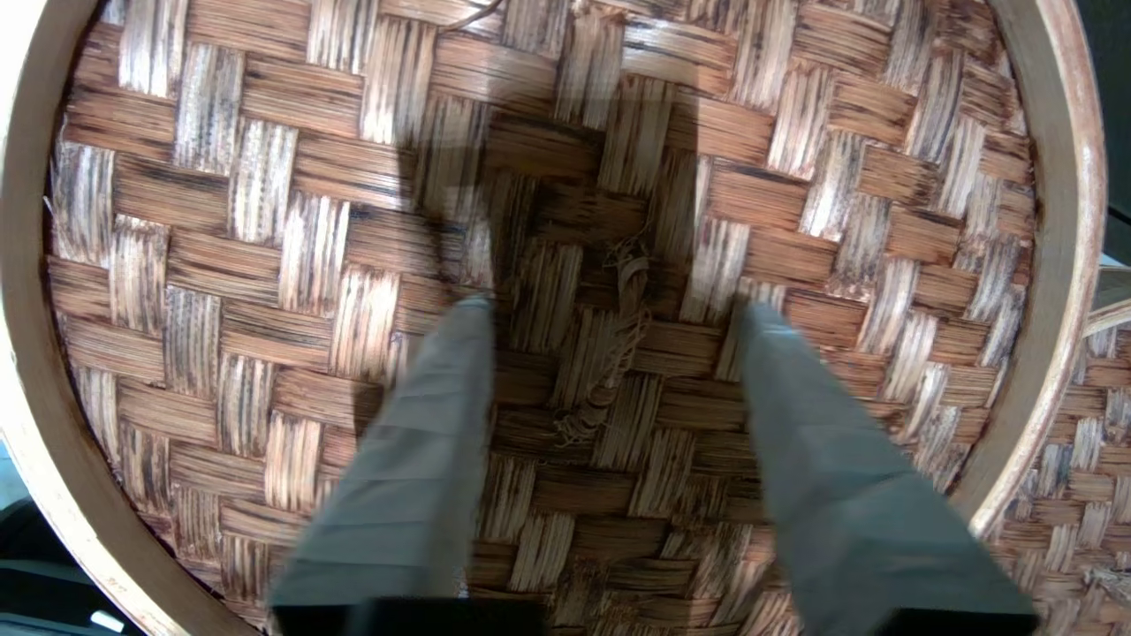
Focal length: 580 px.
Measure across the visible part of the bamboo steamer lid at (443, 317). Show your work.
Actual size ~ 24.5 cm
Opposite edges: (57, 317), (1022, 317)
Apparent size = 1022 - 57 = 965 px
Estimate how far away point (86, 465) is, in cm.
13.3
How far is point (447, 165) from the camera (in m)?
0.123
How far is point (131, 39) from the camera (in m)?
0.114
